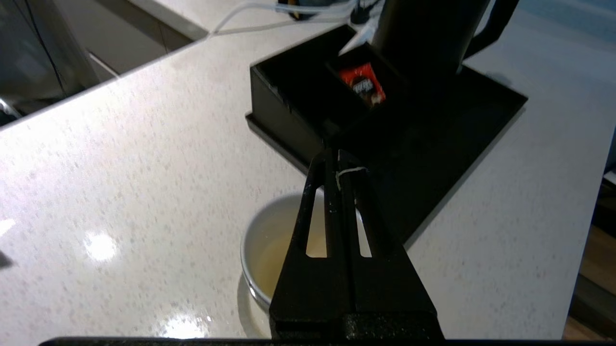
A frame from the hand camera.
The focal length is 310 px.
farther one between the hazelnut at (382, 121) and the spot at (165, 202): can't see any hazelnut
